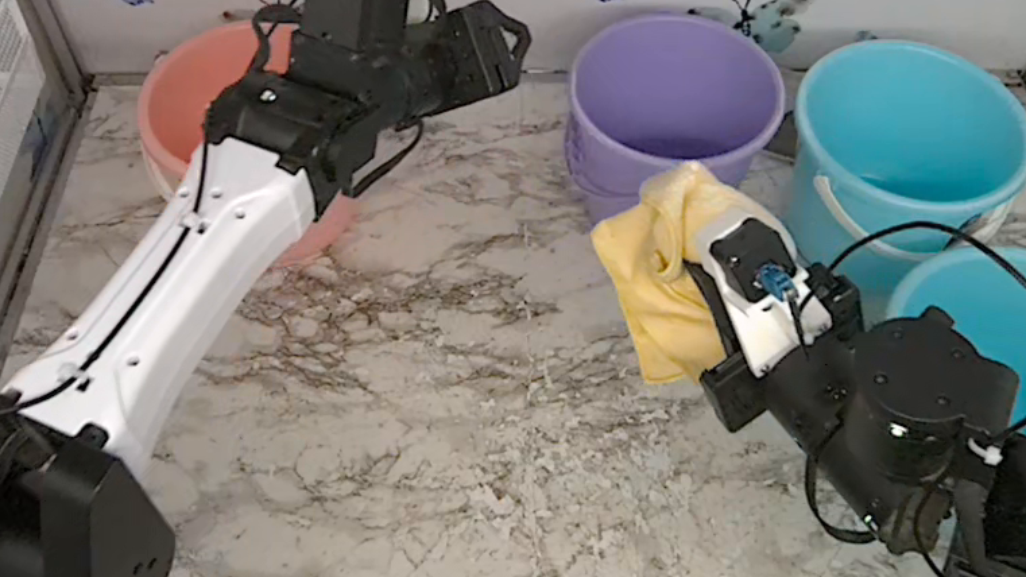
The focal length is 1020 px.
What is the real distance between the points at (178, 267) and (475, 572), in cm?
48.2
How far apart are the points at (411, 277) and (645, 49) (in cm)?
33.3
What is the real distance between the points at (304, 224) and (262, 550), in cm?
44.6
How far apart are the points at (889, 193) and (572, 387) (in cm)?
34.2
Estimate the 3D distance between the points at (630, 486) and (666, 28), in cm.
45.3
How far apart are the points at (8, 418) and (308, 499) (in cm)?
48.7
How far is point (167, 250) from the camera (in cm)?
51.1
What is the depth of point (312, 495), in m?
0.91
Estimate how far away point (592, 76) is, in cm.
99.7
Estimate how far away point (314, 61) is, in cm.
61.1
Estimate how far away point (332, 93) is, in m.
0.61
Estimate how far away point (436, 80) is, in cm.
69.9
